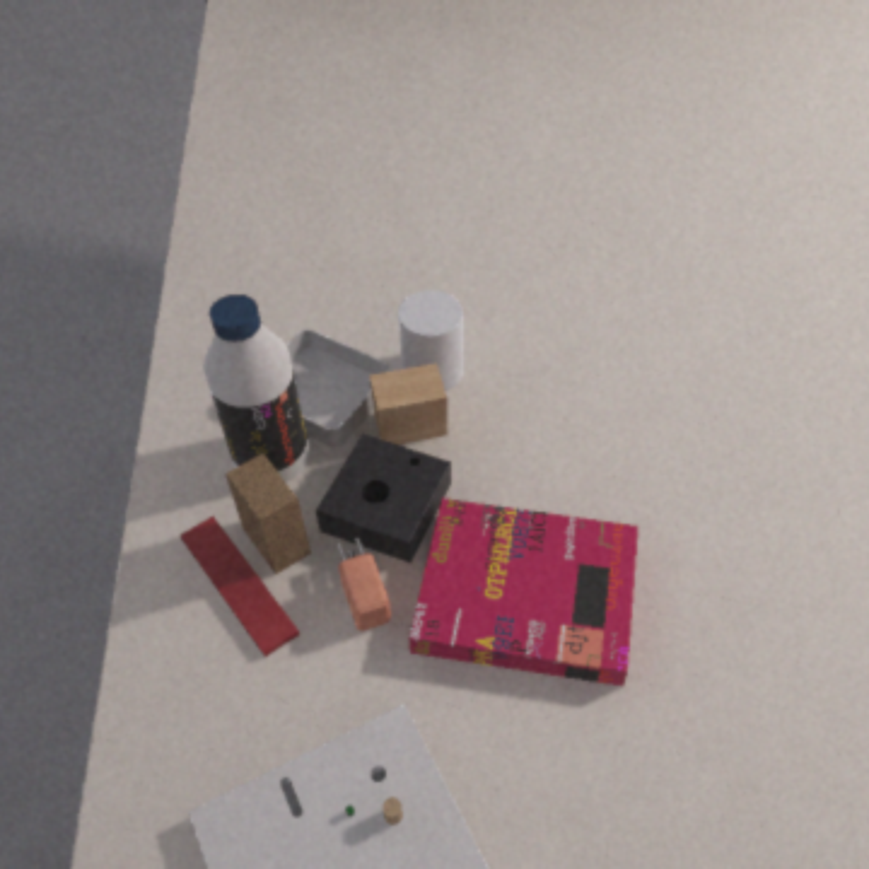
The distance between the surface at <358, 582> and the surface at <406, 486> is 8.2 centimeters.
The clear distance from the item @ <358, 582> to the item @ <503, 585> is 1.7 centimeters.
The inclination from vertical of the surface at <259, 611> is 90 degrees.
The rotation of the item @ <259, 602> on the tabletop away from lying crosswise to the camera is 53 degrees.
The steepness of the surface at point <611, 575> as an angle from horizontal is 0 degrees.
